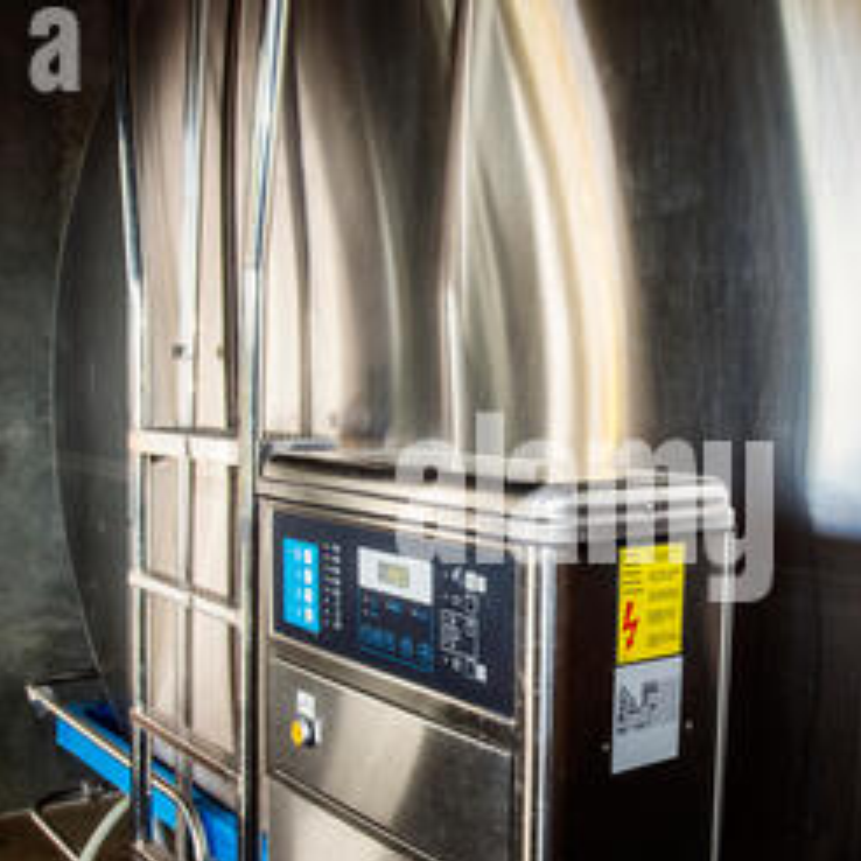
**How long is the yellow warning sticker at its longest point, in meters?**
0.13 metres

**Measure the yellow warning sticker near (649, 603) to the control panel near (397, 607), straight line. Give it in meters.**
0.34 metres

